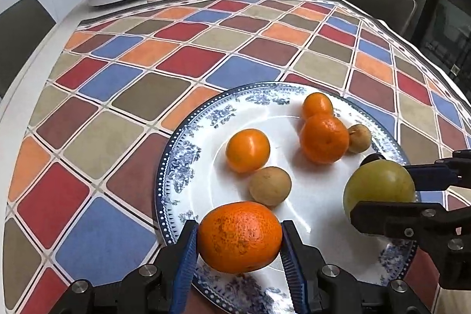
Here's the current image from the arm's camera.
- If the picture were rotated 90 degrees to the right, would the orange located at (239, 236) sit below or above the green round fruit located at (378, 184)?
- Above
- Told to pick the object farther left in the photo, which should the robot choose: the green round fruit located at (378, 184) or the orange located at (239, 236)?
- The orange
